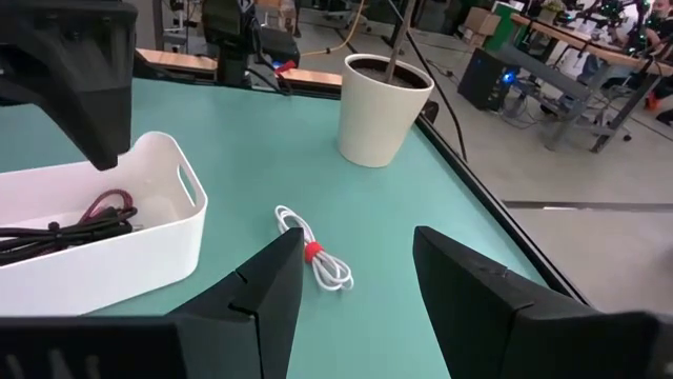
> To get my fingers lined up with the white pot at (x=382, y=106), which way and how far do I move sideways?
5.2 cm to the right
> Starting from the current fingertip position, how should the arm move in the gripper frame to reach the white tray at (x=68, y=282)?
19.7 cm to the left, then 9.0 cm down, then 10.3 cm forward
> Tell me the along-axis distance from the gripper's tips to the white pot at (x=382, y=106).
~37.5 cm
